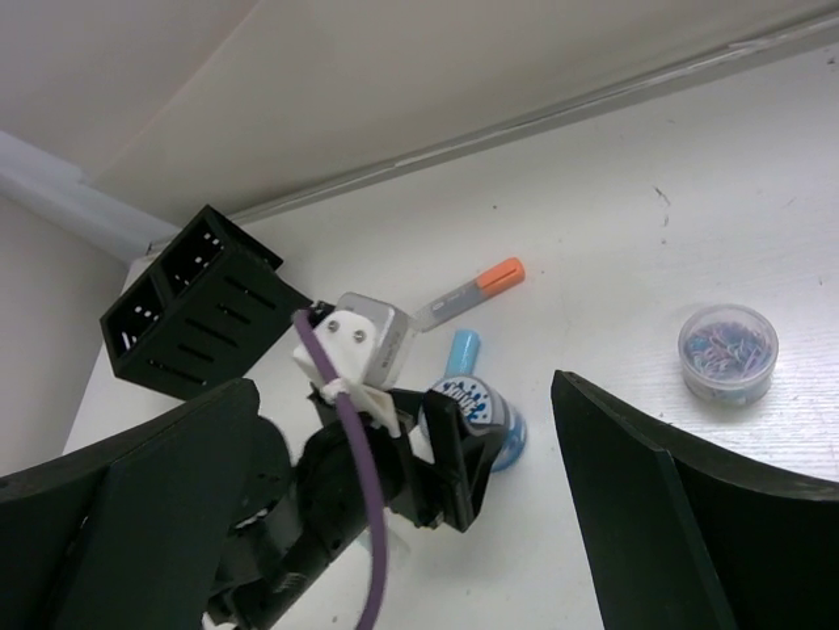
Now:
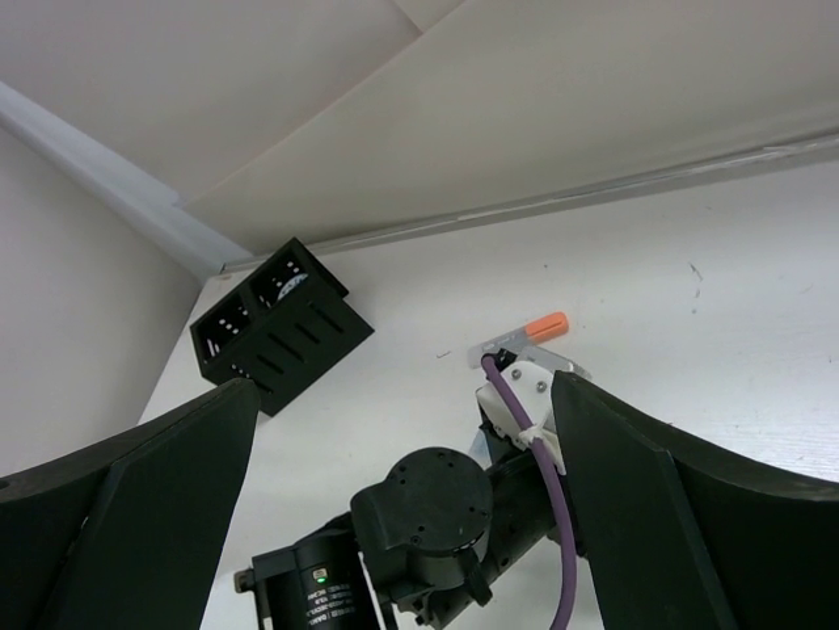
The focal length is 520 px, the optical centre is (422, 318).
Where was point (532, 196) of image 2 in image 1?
[475, 130]
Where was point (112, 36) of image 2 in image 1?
out of view
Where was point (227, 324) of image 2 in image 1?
[145, 312]
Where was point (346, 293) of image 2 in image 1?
[280, 262]
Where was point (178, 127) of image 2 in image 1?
[56, 88]
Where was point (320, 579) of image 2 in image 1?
moved
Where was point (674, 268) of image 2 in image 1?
[637, 195]
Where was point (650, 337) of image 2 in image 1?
[617, 277]
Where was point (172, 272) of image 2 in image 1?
[93, 259]
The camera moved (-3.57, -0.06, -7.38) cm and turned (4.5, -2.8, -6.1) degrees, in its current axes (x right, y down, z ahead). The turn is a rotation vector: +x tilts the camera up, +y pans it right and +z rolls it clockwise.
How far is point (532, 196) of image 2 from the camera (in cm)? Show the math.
In image 1: (475, 130)
Lens distortion: small
Corrected for the turn = (475, 130) rotated by (-4.5, 2.8, 6.1) degrees = (516, 182)
Parallax in x = 516 - 532 = -16 px
Pixels from centre = 516 - 422 = 94 px
Depth = (focal length × move right - pixels from centre × move ahead) / parallax = (520 × (-3.57) - 94 × (-7.38)) / (-16) = (-1856.4 - (-693.72)) / (-16) = -1162.68 / (-16) = 72.7 cm
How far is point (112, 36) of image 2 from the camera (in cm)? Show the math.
In image 1: out of view, so can't triangulate
Depth by eye ≈ 63.3 cm
